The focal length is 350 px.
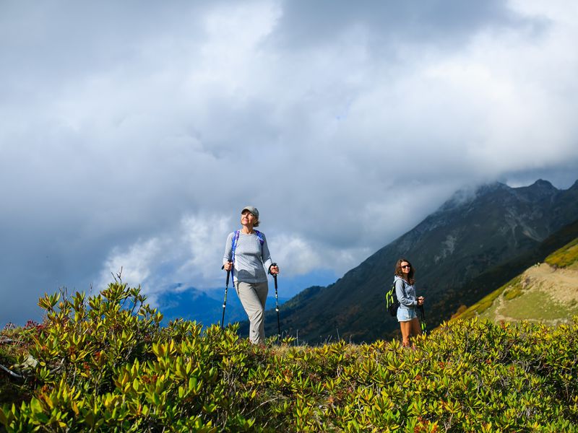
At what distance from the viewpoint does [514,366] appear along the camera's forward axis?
6285mm

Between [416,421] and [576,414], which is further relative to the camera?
[576,414]

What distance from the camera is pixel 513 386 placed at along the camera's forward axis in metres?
5.55

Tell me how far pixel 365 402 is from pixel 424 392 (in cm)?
106

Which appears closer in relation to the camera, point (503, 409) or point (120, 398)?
point (120, 398)

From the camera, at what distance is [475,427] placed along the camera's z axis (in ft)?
13.5

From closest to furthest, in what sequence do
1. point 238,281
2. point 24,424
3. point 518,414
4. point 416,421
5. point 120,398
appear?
1. point 24,424
2. point 120,398
3. point 416,421
4. point 518,414
5. point 238,281

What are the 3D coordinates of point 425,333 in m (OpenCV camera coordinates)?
(3.01, 2.60, 7.72)

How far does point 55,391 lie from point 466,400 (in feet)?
15.4

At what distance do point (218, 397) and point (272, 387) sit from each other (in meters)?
1.37

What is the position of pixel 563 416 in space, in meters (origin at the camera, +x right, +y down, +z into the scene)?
(4.03, 2.95, 5.13)

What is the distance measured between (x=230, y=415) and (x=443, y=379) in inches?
117

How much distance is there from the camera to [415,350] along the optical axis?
259 inches

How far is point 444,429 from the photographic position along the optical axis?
13.1 feet

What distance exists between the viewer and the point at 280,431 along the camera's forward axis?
383 centimetres

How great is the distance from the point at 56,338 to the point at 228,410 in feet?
6.48

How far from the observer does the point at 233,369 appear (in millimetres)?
4598

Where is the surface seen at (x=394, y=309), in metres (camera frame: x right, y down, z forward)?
(3.21, 2.83, 10.65)

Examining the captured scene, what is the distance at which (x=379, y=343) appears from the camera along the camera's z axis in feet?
20.6

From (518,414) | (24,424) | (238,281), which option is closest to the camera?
(24,424)

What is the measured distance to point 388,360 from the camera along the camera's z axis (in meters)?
5.08

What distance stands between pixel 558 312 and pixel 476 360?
140 ft

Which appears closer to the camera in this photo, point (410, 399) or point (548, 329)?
point (410, 399)
